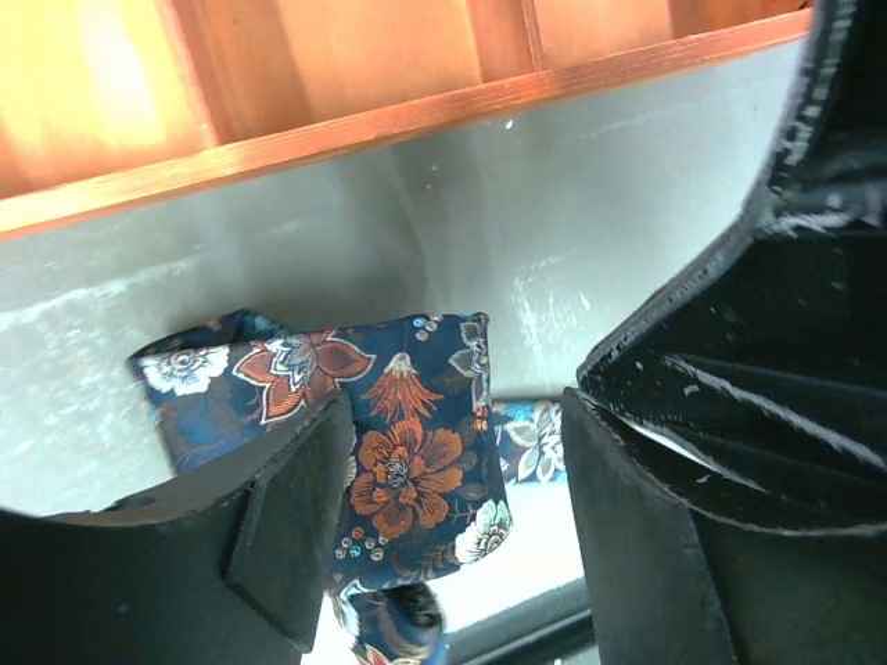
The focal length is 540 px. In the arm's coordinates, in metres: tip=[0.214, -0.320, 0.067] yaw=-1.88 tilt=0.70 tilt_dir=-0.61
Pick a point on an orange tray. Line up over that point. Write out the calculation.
Orange tray: pixel (347, 125)
Where the gripper would land: (454, 403)
Error right in the image ≈ -0.026 m
Error up in the image ≈ 0.074 m
Image right, in the arm's axes = (cos(yaw), sin(yaw)) = (cos(-1.88), sin(-1.88)) = (-0.304, -0.953)
Image up, in the arm's axes = (-sin(yaw), cos(yaw)) = (0.953, -0.304)
Move = error right * image right + error up * image up = -0.026 * (-0.304, -0.953) + 0.074 * (0.953, -0.304) = (0.078, 0.002) m
New position = tip + move = (0.214, -0.320) + (0.078, 0.002) = (0.292, -0.318) m
Distance to move = sqrt(0.078^2 + 0.002^2) = 0.078 m
Lined up already (within 0.02 m)? 0.078 >= 0.02, so no
